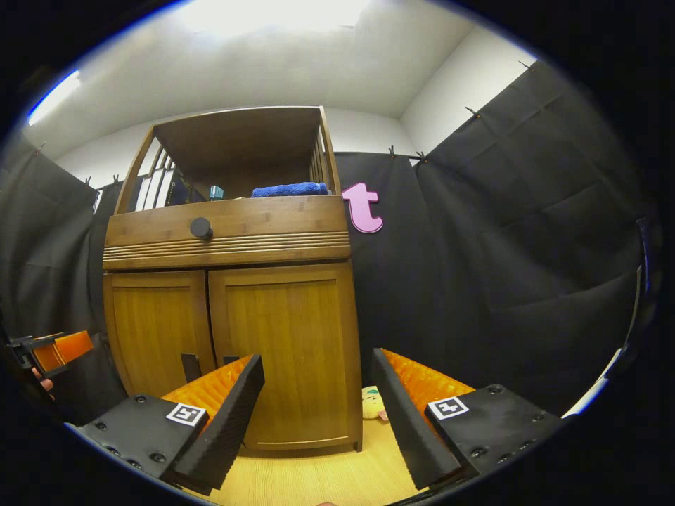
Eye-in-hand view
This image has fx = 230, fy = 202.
What's the distance from my viewpoint to the point at x=227, y=224? Use a full sentence.
Along the camera's viewing axis, the point at x=227, y=224 is 14.9in out.
distance the small soft toy seen at x=371, y=404 and the round black knob seen at x=202, y=228
Use a full sentence.
The distance from the small soft toy seen at x=371, y=404 to the round black knob seen at x=202, y=228 is 30.4in.
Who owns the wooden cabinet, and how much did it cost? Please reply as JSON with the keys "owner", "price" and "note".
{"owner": null, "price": null, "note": "The photo doesn't show who owns the cabinet or what it cost."}
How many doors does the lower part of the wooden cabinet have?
The lower part of the cabinet has two doors.
Taking 10in as the threshold, is the small soft toy seen at x=371, y=404 beyond it from the camera? Yes or no?
Yes.
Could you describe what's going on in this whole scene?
A wide-angle camera looks at a brown wooden cabinet with an open shelf on top, standing on a light wood surface with dark cloth hung around it. Black gripper jaws with orange inner parts reach in from the bottom, and a pink letter-shaped decoration hangs on the cloth to the right of the cabinet.
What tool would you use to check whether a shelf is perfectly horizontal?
A spirit level.
